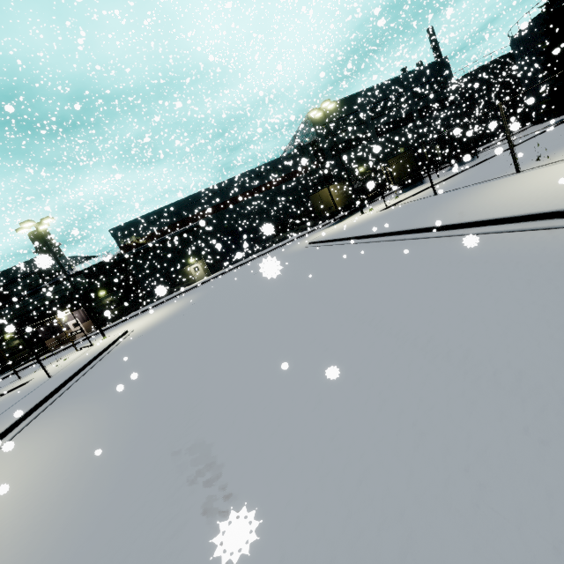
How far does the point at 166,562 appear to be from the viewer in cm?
268

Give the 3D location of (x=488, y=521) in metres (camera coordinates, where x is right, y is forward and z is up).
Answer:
(1.42, 1.94, -1.64)

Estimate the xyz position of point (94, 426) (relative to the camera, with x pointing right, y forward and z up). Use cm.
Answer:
(-443, 667, -343)

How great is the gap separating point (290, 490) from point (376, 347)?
2.49 metres

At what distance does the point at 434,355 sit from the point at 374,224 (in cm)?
1343

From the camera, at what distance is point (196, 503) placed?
10.5 feet

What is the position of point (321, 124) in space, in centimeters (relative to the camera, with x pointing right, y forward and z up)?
(572, 4112, 2294)

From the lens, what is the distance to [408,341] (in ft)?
14.2

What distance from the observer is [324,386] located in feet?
13.8

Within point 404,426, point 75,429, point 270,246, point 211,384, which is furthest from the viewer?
point 270,246

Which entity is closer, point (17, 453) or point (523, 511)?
point (523, 511)

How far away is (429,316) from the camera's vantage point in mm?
4758

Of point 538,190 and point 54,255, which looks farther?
point 54,255

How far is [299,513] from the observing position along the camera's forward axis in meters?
2.56

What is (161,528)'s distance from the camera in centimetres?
307

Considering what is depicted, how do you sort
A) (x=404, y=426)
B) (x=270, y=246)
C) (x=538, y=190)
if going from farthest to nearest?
1. (x=270, y=246)
2. (x=538, y=190)
3. (x=404, y=426)

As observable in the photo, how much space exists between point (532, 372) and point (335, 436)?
216 cm

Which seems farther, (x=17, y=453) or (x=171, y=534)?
(x=17, y=453)

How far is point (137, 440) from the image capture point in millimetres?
5184

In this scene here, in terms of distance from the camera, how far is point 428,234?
951 centimetres

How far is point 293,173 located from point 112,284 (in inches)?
1154

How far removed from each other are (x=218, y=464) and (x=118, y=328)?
29.1 m

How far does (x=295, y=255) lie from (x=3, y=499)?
18.0 metres
